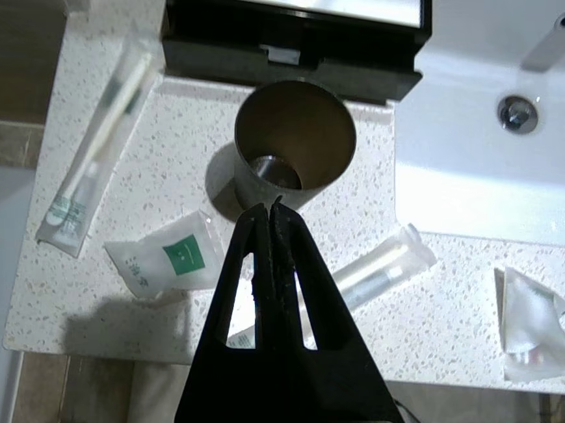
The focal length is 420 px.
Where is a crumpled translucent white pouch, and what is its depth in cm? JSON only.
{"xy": [533, 329], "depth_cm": 34.7}
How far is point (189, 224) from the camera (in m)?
0.344
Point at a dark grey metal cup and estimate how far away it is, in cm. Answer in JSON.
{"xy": [294, 140], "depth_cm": 33.7}
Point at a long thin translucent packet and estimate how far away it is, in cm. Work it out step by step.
Position in the image: (97, 146)
Edges: (85, 134), (121, 151)
Apparent size = √((121 - 85)² + (151 - 134)²) = 40 px
Actual size ≈ 3.2 cm
Distance = focal length × actual size / apparent size = 420 × 3.2 / 40 = 33.6 cm
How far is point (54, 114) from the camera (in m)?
0.369
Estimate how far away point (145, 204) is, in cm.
36.0
